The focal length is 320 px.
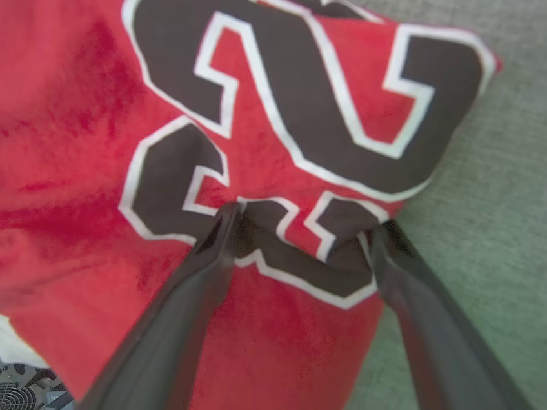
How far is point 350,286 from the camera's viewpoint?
97 mm

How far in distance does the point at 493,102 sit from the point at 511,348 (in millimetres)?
70

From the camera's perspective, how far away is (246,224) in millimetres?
105

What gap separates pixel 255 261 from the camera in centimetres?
10.7

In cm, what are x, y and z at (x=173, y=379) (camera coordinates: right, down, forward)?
(-1.9, 3.4, 6.4)

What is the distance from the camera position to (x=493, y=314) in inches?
3.40

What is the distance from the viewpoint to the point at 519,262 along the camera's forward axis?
0.08 meters

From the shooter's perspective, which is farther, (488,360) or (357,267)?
(357,267)

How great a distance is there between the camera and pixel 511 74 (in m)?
0.07

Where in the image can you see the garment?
(15, 127)

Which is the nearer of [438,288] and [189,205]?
[438,288]

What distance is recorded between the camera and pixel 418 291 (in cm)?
7.2

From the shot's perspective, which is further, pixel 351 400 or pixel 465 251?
pixel 351 400

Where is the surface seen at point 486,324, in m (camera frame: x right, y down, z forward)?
(0.062, 0.035, 0.088)

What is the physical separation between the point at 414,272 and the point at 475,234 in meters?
0.02

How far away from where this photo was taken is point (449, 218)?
0.08 metres

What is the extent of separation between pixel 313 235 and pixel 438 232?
35mm
